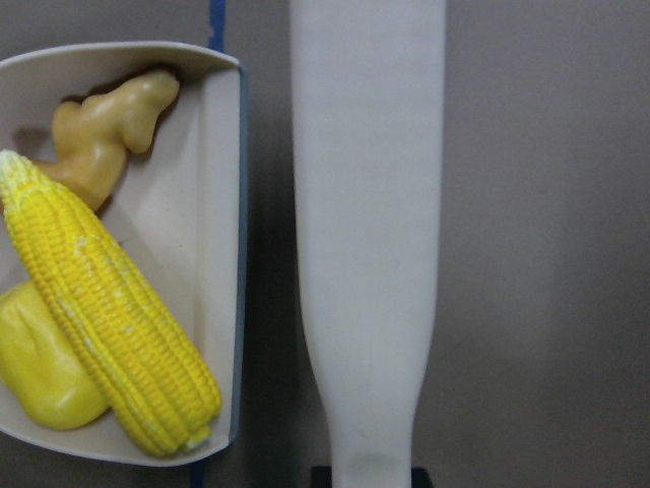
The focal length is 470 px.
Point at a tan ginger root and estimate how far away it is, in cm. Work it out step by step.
Position in the image: (95, 131)
Endpoints: (58, 181), (151, 71)
Apparent size = √((151 − 58)² + (181 − 71)²) = 144 px
Real size ≈ 8.9 cm
Distance from the camera = focal length × real size / apparent size = 470 × 8.9 / 144 = 29.0 cm
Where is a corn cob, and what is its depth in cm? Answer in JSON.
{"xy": [152, 375], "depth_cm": 26.7}
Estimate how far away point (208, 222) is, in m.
0.301
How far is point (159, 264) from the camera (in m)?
0.319
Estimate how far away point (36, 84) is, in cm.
30.1
